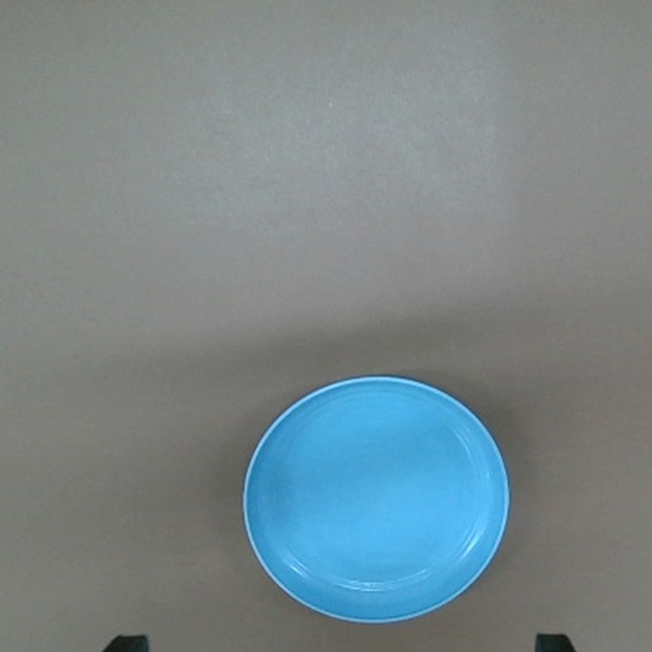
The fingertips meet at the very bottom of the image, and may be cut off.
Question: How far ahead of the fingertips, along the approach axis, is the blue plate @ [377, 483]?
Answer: ~345 mm

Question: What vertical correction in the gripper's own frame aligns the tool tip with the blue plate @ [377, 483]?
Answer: 31 mm down

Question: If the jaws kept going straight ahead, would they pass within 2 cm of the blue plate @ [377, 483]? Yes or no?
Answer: no

